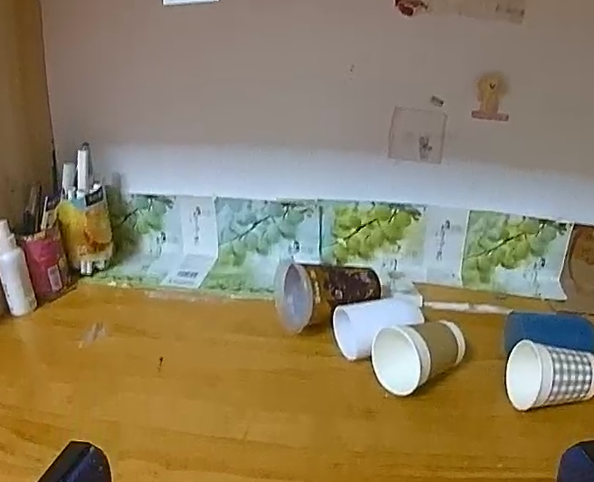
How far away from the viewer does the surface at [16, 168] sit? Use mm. Roughly 684 mm.
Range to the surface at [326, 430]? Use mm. Its depth is about 485 mm.
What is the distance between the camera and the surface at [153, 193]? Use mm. Its depth is about 787 mm.
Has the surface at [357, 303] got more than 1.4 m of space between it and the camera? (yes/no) no
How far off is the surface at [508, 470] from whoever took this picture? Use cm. It's roughly 42.8 cm from the lens.
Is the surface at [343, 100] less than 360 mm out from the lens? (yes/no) no
